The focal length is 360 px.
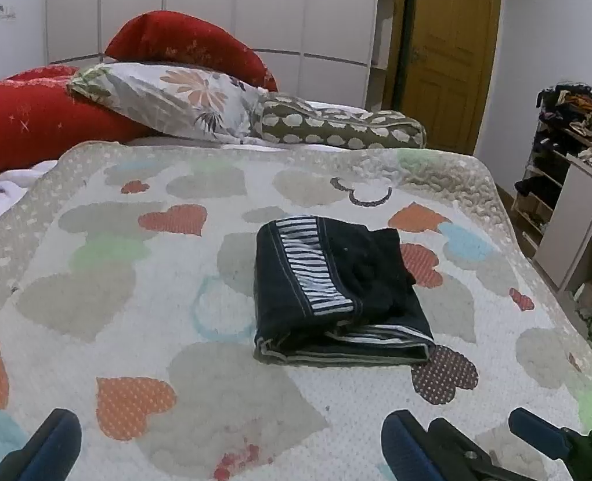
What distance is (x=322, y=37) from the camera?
193.3 cm

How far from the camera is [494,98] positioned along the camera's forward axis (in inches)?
103.65

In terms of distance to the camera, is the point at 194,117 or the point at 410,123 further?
the point at 410,123

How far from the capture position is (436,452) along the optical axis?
3.14 inches

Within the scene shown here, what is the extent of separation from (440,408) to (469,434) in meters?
0.034

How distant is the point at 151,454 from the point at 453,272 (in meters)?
0.394

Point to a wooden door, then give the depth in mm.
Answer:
(447, 57), 2440 mm

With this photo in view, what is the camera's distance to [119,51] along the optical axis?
68.3 centimetres

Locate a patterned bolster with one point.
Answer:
(339,129)

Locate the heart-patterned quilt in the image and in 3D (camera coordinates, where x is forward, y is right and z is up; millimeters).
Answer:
(148, 358), at (246, -113, -90)

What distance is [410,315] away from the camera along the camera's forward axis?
0.304 m

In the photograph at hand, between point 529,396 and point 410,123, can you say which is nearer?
point 529,396

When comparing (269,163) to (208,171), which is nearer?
(208,171)

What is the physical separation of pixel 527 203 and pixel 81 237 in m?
2.425

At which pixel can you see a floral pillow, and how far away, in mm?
(177, 100), 706 mm

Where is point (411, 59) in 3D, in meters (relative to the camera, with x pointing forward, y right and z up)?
(2.436, 0.937, 1.429)

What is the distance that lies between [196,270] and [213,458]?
20.1 centimetres

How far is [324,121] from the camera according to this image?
2.626ft

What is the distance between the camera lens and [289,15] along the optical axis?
72.84 inches

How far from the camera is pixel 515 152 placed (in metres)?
2.448

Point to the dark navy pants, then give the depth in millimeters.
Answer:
(336, 292), 290 millimeters

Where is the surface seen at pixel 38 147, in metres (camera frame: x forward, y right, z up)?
(0.569, -0.501, 0.217)
